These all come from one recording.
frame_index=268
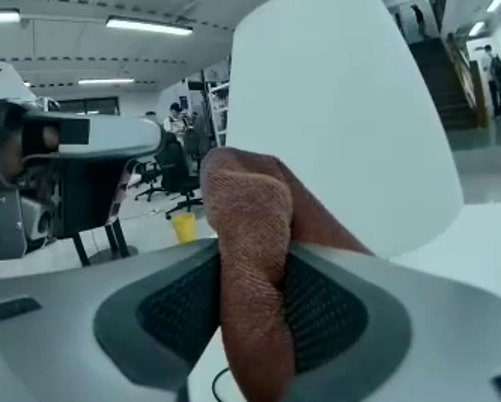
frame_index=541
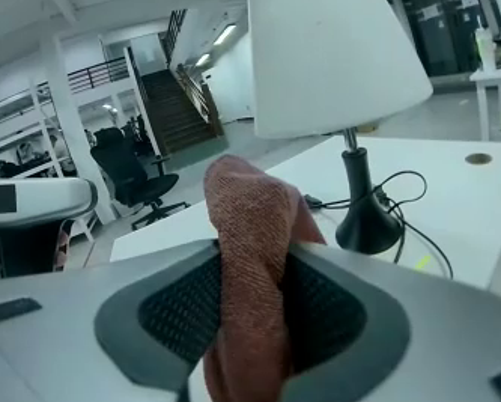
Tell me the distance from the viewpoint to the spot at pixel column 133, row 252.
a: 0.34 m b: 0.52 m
b: 0.52 m

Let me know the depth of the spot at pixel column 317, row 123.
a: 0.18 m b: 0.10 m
a: 0.18 m

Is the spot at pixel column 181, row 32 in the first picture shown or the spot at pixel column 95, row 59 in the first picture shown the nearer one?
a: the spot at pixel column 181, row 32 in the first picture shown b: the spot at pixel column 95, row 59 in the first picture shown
a: the spot at pixel column 181, row 32 in the first picture shown

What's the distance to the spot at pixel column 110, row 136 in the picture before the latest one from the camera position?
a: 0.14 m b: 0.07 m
a: 0.14 m

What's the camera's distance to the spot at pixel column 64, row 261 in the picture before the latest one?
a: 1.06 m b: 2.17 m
b: 2.17 m

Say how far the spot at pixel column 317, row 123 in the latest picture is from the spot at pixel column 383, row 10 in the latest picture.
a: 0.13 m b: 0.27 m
a: 0.13 m

